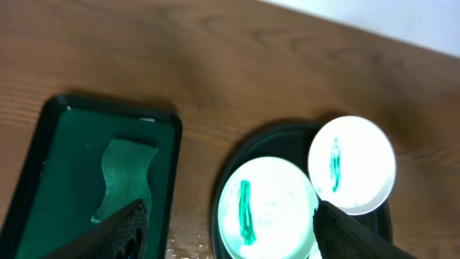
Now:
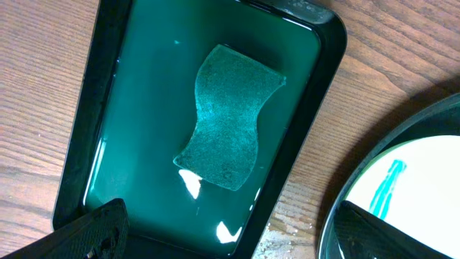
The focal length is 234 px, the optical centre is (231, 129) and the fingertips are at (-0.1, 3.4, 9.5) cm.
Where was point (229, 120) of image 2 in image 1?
[127, 181]
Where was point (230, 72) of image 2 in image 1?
[122, 152]
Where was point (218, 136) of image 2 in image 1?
[121, 192]
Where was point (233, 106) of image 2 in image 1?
[128, 172]
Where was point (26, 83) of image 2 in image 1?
out of view
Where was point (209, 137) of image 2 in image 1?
[116, 195]
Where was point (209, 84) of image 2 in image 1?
[111, 162]
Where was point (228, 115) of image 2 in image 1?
[126, 178]
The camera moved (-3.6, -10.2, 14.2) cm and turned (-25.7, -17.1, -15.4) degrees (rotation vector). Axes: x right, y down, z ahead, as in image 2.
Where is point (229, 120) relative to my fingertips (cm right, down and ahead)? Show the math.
Same point in image 1: (127, 181)
Lens distortion: small
With the camera's turn undone = (127, 181) rotated by (25.7, 17.1, 15.4) degrees = (206, 56)
Parallax in y = 56 - 120 = -64 px
Pixels from centre = 56 - 129 = -73 px
Depth = (focal length * move down - pixels from centre * move ahead) / parallax = (234 * (-10.2) - (-73) * 14.2) / (-64) = (-2386.8 - (-1036.6)) / (-64) = -1350.2 / (-64) = 21.1 cm
Right of the camera = (x - centre x) * depth / focal length = (229 - 231) * 21.1 / 234 = -0.2 cm
Down from the camera = (y - centre y) * depth / focal length = (120 - 129) * 21.1 / 234 = -0.8 cm
Offset = (right, down, depth) - fingertips = (-0.2, -0.8, 21.1) - (-0.1, 3.4, 9.5) = (-0.1, -4.2, 11.6) cm
Between the fingers? no
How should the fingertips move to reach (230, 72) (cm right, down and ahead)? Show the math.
Same point in image 1: (122, 152)
Lens distortion: small
With the camera's turn undone = (122, 152) rotated by (25.7, 17.1, 15.4) degrees = (206, 26)
Parallax in y = 26 - 72 = -46 px
Pixels from centre = 26 - 129 = -103 px
Depth = (focal length * move down - pixels from centre * move ahead) / parallax = (234 * (-10.2) - (-103) * 14.2) / (-46) = (-2386.8 - (-1462.6)) / (-46) = -924.2 / (-46) = 20.1 cm
Right of the camera = (x - centre x) * depth / focal length = (230 - 231) * 20.1 / 234 = -0.1 cm
Down from the camera = (y - centre y) * depth / focal length = (72 - 129) * 20.1 / 234 = -4.9 cm
Offset = (right, down, depth) - fingertips = (-0.1, -4.9, 20.1) - (-0.1, 3.4, 9.5) = (0.0, -8.3, 10.6) cm
Between the fingers? no
